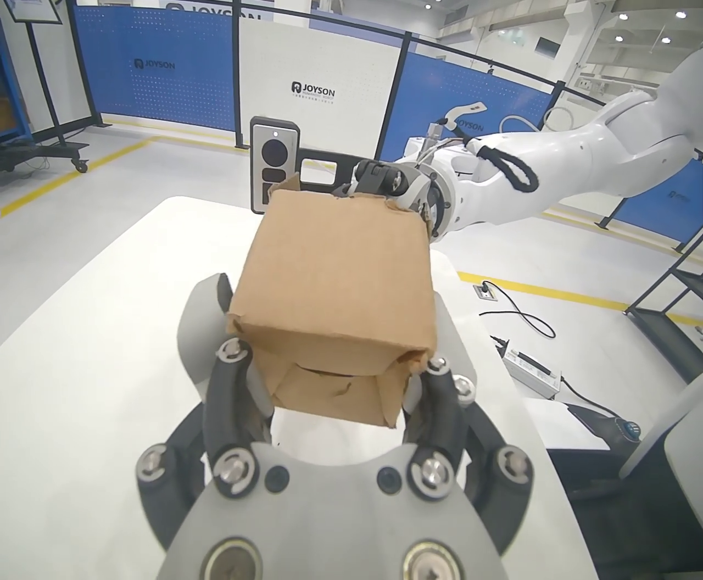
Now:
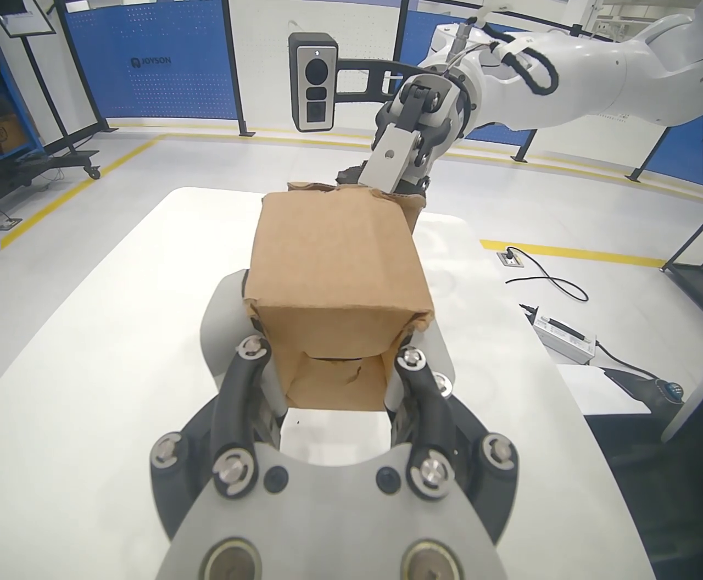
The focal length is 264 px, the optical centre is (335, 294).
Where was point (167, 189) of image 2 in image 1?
[155, 191]
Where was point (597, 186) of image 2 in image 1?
[569, 230]
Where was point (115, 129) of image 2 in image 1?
[108, 125]
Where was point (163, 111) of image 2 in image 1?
[161, 114]
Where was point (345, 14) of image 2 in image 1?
[349, 47]
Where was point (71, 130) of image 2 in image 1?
[63, 121]
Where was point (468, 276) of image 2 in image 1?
[446, 308]
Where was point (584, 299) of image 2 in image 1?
[552, 335]
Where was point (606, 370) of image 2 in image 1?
[569, 406]
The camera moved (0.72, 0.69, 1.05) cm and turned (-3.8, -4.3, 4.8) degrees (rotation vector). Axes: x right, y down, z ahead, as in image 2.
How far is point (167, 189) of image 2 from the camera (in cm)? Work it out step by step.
Same point in image 1: (155, 191)
Lens distortion: small
Corrected for the turn = (155, 191) rotated by (3.8, 4.3, -4.8) degrees = (170, 190)
Parallax in x = 170 − 167 = 3 px, too small to triangulate
Estimated depth ≈ 178.3 cm
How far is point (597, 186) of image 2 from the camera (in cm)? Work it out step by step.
Same point in image 1: (569, 230)
Lens distortion: too large to triangulate
Estimated depth ≈ 233.0 cm
